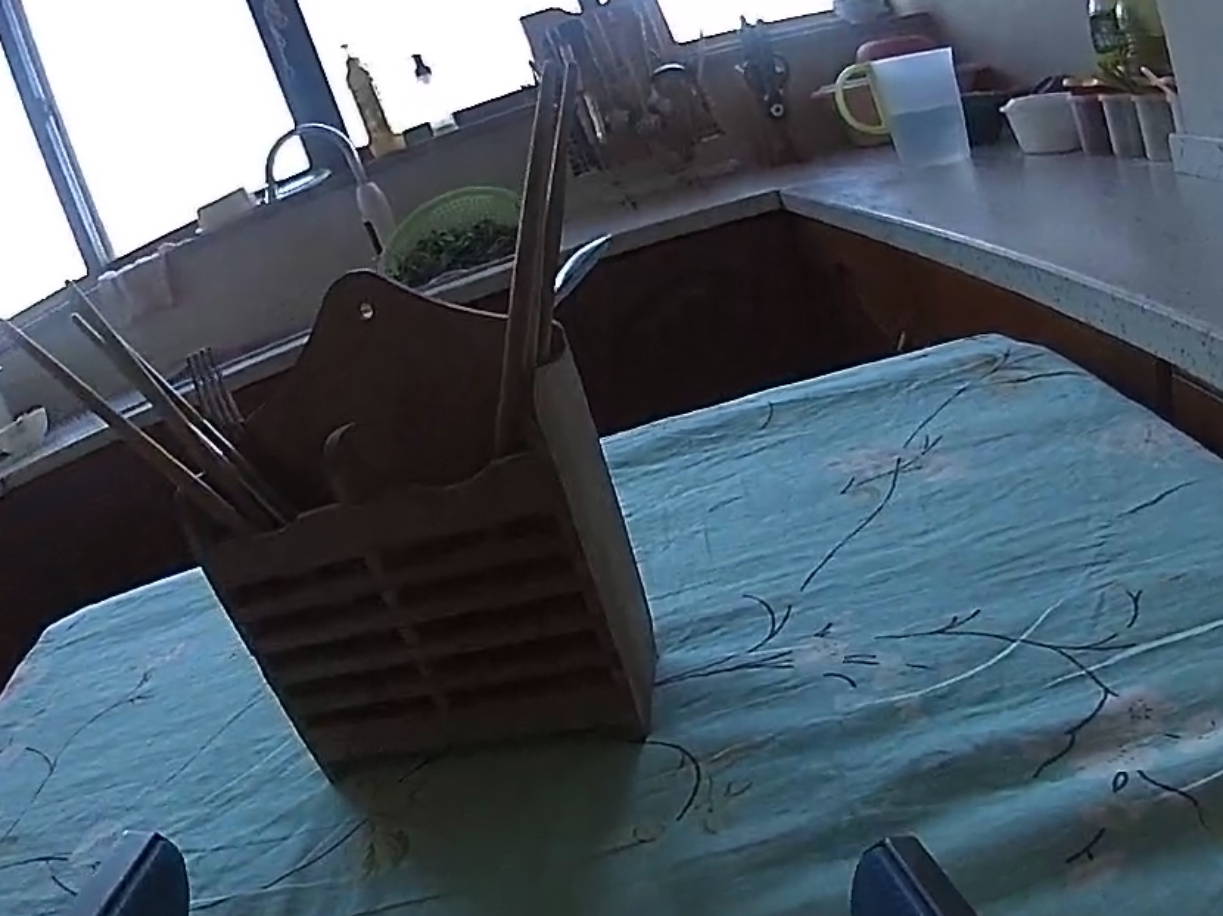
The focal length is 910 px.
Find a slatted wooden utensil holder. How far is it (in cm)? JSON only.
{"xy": [464, 594], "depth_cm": 29.8}
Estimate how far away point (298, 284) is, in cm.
169.0
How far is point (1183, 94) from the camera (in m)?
0.562
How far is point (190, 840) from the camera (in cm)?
34.6
